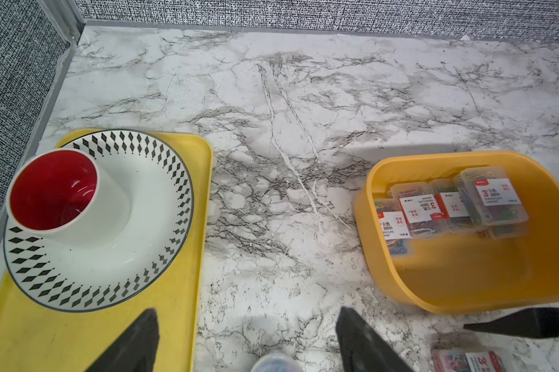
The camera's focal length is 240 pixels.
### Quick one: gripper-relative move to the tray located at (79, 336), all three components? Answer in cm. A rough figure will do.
left: 17 centimeters, then down: 16 centimeters, then forward: 10 centimeters

